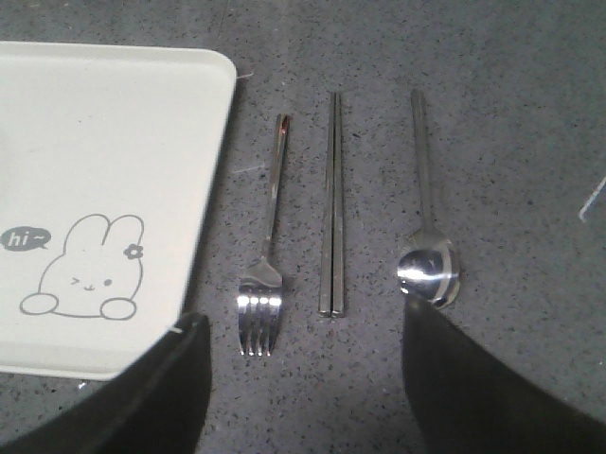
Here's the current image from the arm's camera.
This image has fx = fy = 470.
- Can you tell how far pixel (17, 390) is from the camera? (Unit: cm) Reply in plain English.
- It's about 24.5 cm away.
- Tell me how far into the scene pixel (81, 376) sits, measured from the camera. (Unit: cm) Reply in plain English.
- Close to 24.0 cm.
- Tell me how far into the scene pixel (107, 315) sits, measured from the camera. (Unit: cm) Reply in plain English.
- Roughly 26.6 cm.
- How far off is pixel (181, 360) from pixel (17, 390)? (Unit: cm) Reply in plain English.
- Estimated: 20.8 cm.
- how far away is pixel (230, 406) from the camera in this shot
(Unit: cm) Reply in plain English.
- Maybe 23.9 cm.
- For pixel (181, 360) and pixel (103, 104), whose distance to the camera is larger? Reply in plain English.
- Pixel (103, 104) is farther.
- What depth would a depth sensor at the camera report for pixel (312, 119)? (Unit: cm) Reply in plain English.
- I'd say 35.4 cm.
